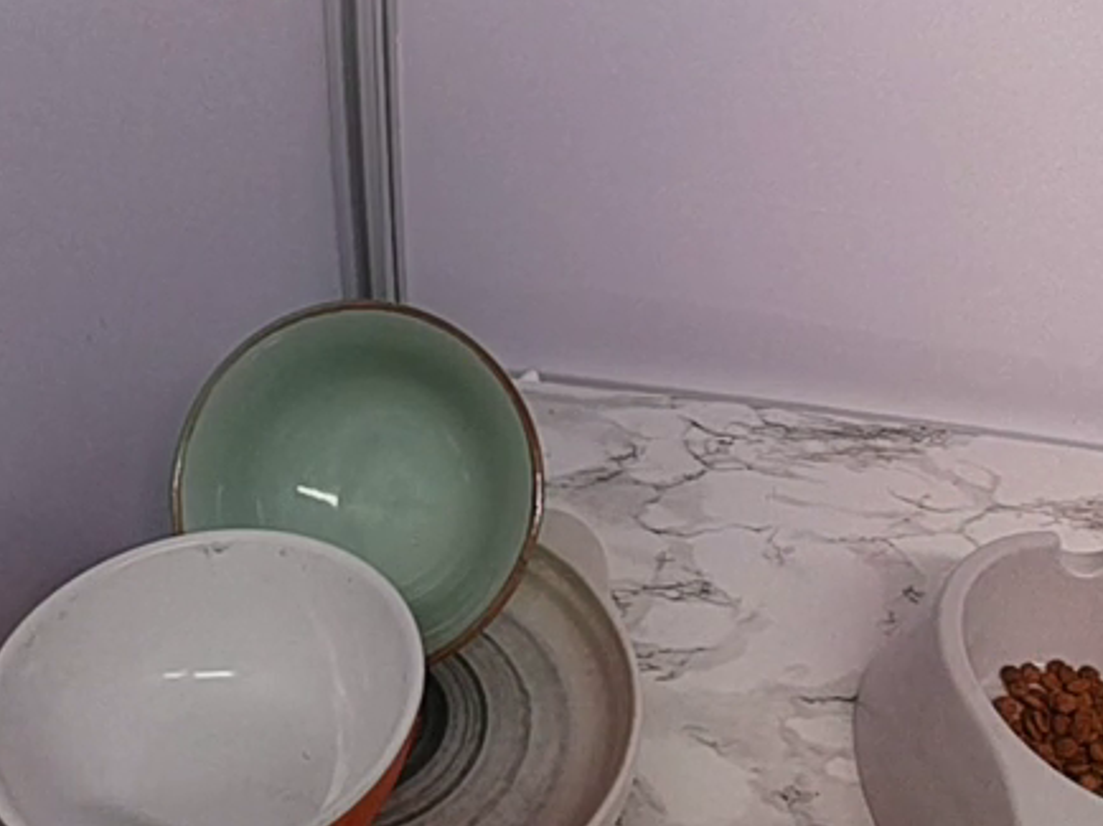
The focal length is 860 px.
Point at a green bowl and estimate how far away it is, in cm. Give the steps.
Pixel: (364, 430)
Opposite edges: (213, 376), (532, 539)
Size in pixels = √((532 − 213)² + (539 − 376)²) = 358 px
True size ≈ 11.6 cm
Depth = focal length × true size / size in pixels = 860 × 11.6 / 358 = 27.9 cm
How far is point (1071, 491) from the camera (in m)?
0.381
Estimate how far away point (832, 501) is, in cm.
37.5
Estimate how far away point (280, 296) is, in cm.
41.1
